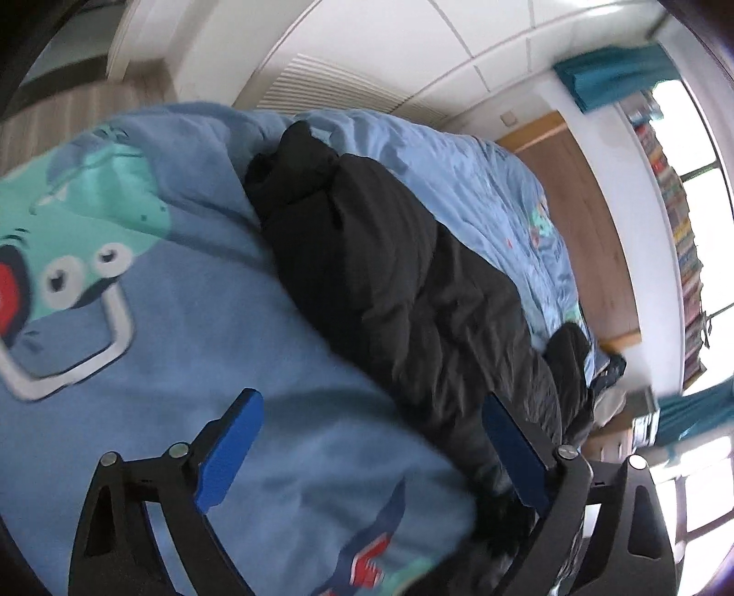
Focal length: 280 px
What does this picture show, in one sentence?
A gripper with two jaws is held over a bed with cartoon-print bedding, where a dark piece of fabric that looks like clothing is lying.
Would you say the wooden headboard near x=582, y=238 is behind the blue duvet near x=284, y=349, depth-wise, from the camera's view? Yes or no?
Yes.
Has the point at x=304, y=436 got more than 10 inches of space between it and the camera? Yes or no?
No.
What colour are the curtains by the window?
The curtains are teal.
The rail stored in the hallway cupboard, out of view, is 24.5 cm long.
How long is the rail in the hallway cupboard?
The rail is 24.5 cm long.
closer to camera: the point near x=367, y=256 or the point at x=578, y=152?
point near x=367, y=256
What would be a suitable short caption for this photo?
A robot gripper reaches over a dark garment on a bed.
